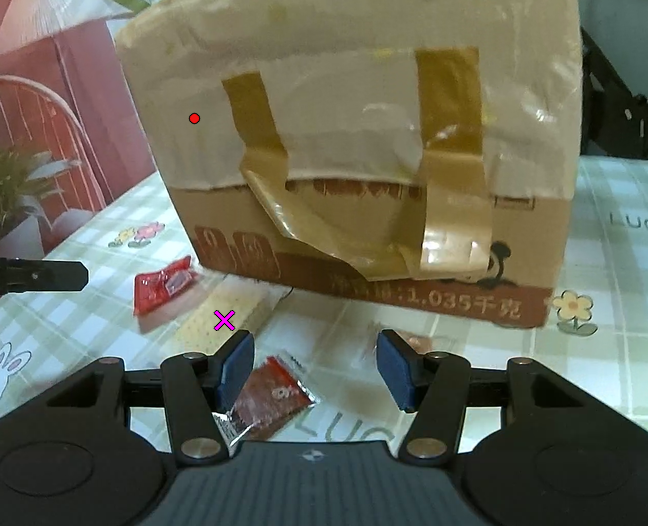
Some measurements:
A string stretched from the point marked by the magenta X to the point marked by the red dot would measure 13.8 cm.
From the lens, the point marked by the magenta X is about 25.7 cm away.
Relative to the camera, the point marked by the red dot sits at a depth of 22.5 cm.
